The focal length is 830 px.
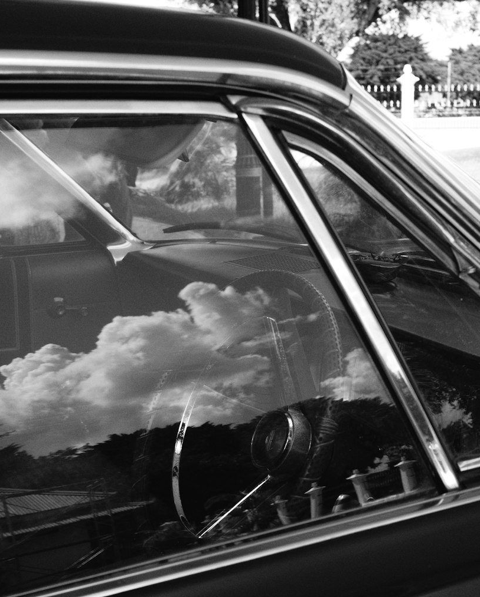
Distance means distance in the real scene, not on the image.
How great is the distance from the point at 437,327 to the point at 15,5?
0.75 meters

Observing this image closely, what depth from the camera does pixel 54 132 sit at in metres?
1.03

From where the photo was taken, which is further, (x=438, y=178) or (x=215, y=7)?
(x=215, y=7)

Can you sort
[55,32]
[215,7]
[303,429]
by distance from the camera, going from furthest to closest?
[215,7] > [303,429] > [55,32]

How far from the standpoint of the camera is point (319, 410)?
3.89ft

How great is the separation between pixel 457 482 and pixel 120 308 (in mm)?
513

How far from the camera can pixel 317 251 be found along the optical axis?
1111 mm

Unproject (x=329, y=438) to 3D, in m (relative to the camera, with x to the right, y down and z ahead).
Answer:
(0.13, 0.20, 1.18)

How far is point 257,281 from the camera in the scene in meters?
1.25

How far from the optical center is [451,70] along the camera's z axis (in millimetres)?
51616

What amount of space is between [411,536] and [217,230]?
1.63ft

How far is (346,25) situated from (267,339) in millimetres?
26537

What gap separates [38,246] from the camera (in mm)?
1227

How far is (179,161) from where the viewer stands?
43.8 inches

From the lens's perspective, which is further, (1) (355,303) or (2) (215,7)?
(2) (215,7)

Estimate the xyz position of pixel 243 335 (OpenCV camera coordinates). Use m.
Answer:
(0.01, 0.05, 1.19)

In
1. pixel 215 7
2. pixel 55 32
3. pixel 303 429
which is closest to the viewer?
pixel 55 32

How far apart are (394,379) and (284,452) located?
0.62 ft

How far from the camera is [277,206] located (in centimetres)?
112

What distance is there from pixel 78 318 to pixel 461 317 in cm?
56

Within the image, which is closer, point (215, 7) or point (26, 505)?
point (26, 505)

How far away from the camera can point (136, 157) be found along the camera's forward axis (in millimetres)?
1098

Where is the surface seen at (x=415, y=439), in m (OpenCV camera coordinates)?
(0.23, 0.19, 1.12)
